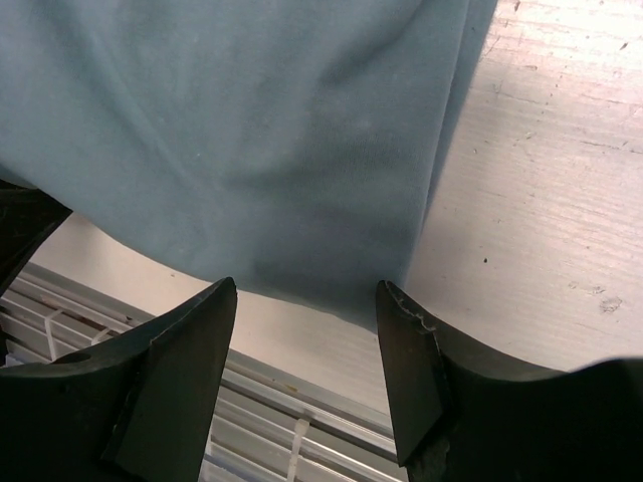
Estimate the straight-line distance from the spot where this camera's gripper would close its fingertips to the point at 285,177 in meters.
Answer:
0.05

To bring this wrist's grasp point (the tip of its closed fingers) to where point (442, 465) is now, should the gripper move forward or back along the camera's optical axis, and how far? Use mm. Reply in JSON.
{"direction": "back", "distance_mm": 74}

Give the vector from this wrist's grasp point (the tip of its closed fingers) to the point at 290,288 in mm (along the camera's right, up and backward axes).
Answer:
(-9, -3, -40)

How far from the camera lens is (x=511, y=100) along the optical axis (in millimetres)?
136

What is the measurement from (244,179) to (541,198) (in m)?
0.12

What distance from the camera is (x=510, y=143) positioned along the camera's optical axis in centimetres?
14.1

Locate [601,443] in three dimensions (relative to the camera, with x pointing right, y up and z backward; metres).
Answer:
(0.027, -0.019, -0.038)

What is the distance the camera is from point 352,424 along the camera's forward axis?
0.23 metres

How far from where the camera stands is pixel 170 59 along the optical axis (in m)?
0.16

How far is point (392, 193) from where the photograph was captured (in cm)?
15.7

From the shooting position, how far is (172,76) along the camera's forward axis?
163 mm

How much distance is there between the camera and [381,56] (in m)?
0.14

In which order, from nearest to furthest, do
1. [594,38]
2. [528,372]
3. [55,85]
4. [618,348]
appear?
[528,372] < [594,38] < [618,348] < [55,85]

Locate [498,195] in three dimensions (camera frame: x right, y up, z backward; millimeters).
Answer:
(67, 20, -149)

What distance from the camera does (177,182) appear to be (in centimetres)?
18.4

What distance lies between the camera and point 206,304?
11.6 cm

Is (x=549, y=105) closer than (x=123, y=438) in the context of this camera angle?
No

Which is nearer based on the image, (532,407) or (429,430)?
(532,407)

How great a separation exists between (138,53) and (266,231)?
92 millimetres

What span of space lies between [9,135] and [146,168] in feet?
0.23

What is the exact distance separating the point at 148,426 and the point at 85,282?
0.744ft

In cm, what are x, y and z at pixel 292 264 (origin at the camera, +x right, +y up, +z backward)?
(-1.3, -0.8, -18.1)

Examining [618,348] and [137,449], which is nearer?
[137,449]

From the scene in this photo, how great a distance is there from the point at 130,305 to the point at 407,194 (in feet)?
0.66

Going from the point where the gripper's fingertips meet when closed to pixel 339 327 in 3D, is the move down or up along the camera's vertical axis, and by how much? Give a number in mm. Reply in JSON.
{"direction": "down", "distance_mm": 25}

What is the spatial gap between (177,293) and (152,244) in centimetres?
4.7

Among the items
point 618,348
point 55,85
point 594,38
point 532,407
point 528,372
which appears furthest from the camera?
point 55,85
